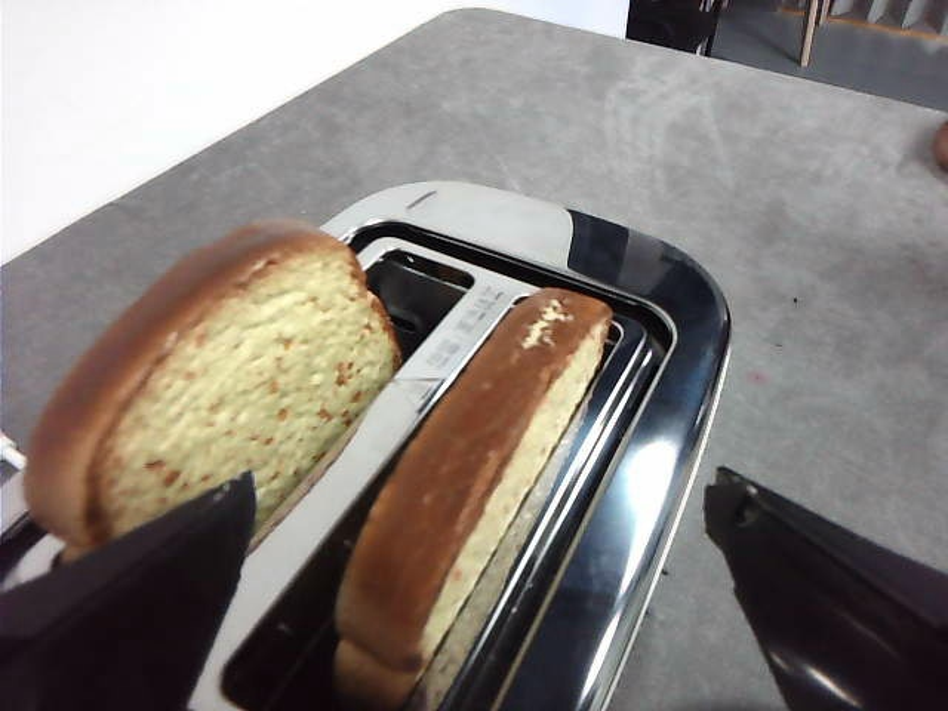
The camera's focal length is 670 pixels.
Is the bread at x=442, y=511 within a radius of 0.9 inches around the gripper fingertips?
yes
